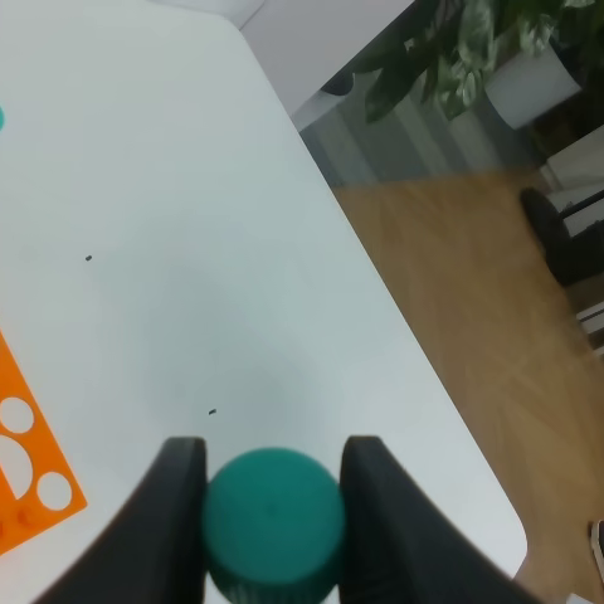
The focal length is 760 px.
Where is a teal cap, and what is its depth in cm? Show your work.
Position in the image: (274, 524)
Opposite edges: (203, 525), (345, 525)
Apparent size = 345 − 203 = 142 px
Real size ≈ 2.0 cm
Depth = focal length × real size / apparent size = 760 × 2.0 / 142 = 10.7 cm
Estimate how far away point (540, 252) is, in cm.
355.7
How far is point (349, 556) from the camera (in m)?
0.11
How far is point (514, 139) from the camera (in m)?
4.21
